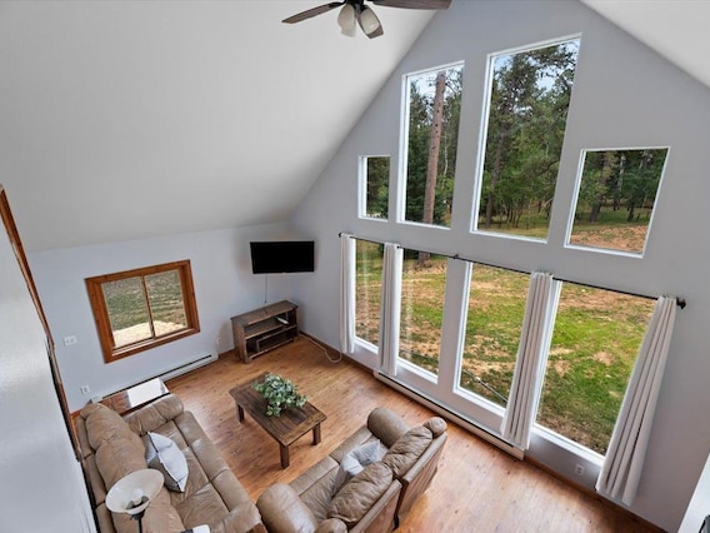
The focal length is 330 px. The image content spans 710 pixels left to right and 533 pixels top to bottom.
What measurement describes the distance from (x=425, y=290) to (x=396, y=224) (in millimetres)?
978

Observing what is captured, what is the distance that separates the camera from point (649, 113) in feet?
8.09

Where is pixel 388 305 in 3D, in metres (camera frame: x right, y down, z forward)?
(0.48, 0.55, 4.61)

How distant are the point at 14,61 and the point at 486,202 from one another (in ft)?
12.9

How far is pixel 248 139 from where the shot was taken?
3803mm

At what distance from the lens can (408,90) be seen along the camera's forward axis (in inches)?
159

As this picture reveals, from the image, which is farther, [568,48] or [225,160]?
[225,160]

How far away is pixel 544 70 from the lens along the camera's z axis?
3.05 metres

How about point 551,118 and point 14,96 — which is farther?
point 551,118

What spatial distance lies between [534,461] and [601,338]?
160cm

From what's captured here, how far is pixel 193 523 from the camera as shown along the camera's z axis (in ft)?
8.84

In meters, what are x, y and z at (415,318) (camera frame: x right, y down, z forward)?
(0.87, 0.74, 4.64)

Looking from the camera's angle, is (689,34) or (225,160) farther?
(225,160)

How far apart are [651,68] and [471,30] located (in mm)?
1665

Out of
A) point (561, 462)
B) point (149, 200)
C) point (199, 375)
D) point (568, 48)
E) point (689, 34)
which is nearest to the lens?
point (689, 34)

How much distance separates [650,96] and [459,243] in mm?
2006

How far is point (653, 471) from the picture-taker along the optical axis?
2829 mm

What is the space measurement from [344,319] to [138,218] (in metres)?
3.17

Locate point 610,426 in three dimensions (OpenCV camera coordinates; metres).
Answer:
(2.52, 1.57, 3.13)

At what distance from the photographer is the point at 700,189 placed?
2350 millimetres

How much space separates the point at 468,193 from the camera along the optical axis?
3.61 meters

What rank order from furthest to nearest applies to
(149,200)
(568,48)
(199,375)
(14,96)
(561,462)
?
(199,375) > (149,200) > (561,462) > (568,48) > (14,96)

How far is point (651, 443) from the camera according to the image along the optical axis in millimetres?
2799
